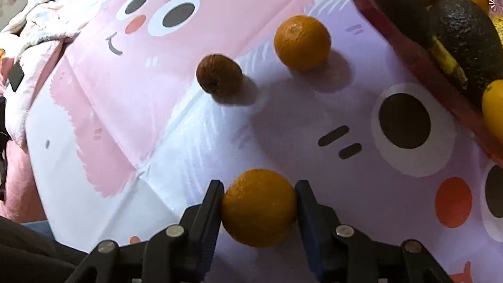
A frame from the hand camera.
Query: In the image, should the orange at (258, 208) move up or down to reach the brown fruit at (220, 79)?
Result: Up.
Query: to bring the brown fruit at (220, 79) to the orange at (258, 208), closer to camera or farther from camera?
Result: Closer.
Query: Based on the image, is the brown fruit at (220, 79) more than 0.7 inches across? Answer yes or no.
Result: Yes.
